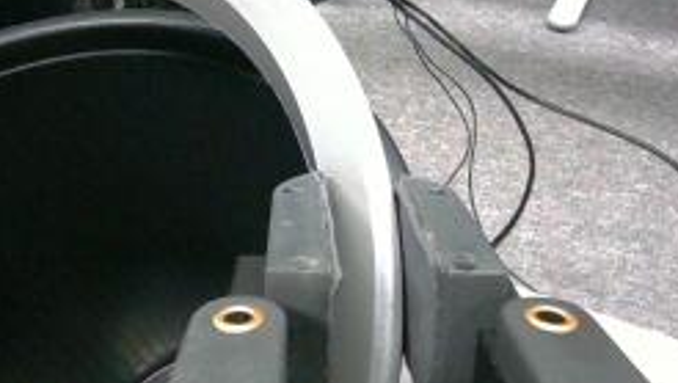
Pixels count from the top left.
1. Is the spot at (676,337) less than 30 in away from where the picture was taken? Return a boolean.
false
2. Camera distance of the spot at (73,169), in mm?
about 233 mm
